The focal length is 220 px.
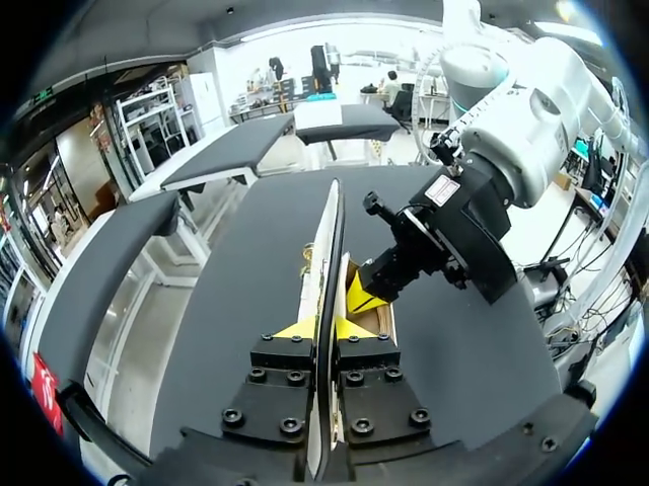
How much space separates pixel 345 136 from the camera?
1.34 metres

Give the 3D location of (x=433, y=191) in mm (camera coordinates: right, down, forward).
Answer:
(92, -41, 161)

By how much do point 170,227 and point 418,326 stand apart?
115.0cm

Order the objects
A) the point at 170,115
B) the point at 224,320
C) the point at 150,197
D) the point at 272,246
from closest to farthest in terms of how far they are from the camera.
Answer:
the point at 224,320 < the point at 272,246 < the point at 150,197 < the point at 170,115

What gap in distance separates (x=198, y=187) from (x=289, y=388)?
148.9 centimetres

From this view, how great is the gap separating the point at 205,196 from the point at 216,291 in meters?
2.58

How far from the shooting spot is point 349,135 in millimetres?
1335

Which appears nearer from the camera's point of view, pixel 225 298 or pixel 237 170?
pixel 225 298

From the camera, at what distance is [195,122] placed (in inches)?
138.54

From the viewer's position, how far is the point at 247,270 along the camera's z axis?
0.43 m

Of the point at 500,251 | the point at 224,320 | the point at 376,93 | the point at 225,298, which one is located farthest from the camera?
the point at 376,93

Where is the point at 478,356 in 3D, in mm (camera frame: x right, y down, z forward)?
(238, 179, 231)

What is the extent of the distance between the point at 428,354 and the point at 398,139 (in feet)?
13.13

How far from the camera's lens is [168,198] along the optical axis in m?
0.86

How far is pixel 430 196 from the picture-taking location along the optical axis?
16.2 cm

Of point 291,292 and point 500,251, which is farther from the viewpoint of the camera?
point 291,292

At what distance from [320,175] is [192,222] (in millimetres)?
891

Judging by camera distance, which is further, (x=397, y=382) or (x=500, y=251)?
(x=500, y=251)

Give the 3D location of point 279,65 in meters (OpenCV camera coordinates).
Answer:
(-1.008, -3.953, 3.549)

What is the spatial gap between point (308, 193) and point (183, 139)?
4007 mm

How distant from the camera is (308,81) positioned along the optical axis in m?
3.98

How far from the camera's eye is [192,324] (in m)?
0.34

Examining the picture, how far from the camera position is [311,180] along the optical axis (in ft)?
2.30
